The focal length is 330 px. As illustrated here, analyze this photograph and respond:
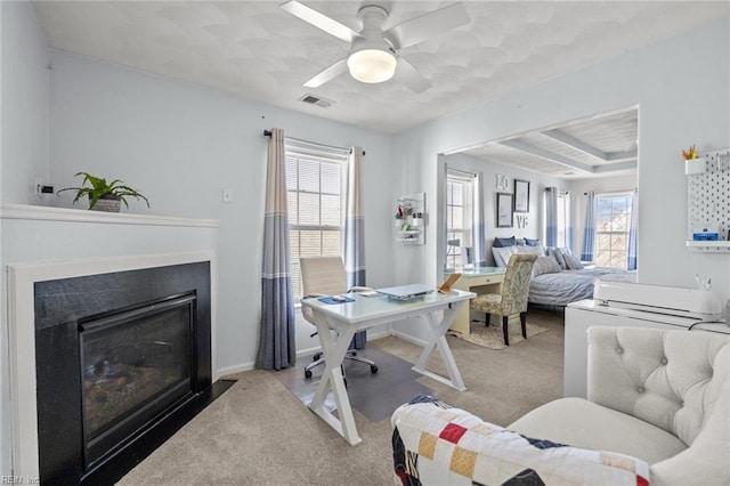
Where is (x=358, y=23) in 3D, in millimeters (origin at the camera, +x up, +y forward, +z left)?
(1275, 1901, 36)

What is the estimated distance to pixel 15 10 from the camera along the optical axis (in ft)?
5.26

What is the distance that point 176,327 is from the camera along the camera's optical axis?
2375mm

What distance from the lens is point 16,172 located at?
1630mm

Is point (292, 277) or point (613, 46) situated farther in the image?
point (292, 277)

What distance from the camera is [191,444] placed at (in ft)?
6.37

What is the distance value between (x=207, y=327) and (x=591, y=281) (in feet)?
15.4

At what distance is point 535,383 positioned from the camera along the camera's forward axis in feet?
8.96

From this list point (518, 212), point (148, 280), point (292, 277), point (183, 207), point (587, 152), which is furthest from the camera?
point (518, 212)

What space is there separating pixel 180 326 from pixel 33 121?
1.52m

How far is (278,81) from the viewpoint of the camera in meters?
2.67

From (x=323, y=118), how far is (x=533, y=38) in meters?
2.07

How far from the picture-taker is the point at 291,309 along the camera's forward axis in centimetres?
317

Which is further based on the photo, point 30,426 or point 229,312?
point 229,312

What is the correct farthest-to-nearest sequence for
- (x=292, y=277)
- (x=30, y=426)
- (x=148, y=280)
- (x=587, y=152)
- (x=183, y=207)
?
(x=587, y=152) > (x=292, y=277) > (x=183, y=207) > (x=148, y=280) > (x=30, y=426)

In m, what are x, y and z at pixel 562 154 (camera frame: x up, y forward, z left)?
(1.40, 5.18, -3.13)

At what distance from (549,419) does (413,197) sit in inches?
110

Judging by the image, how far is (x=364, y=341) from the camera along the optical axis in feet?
11.9

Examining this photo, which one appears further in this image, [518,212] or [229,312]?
[518,212]

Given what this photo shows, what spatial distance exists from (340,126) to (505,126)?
1712 mm

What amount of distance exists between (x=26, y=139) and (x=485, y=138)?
10.7ft

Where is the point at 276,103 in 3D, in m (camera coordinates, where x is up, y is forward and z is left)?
(1.33, 3.11, 0.84)

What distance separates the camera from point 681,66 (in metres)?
1.98
